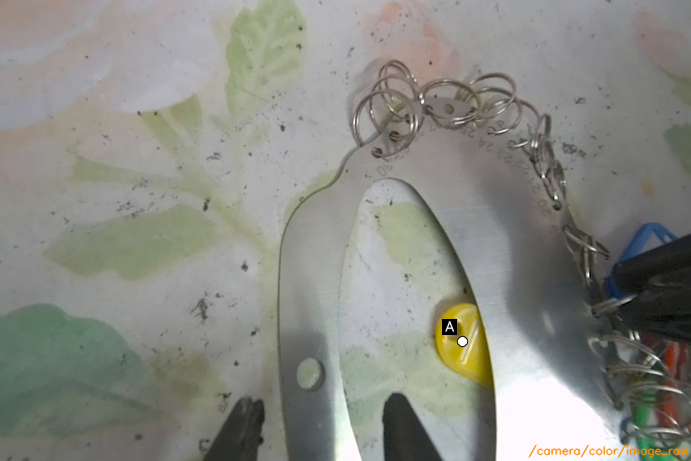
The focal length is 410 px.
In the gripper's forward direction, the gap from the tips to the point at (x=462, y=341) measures 1.7 inches.
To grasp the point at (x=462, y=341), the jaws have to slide right.
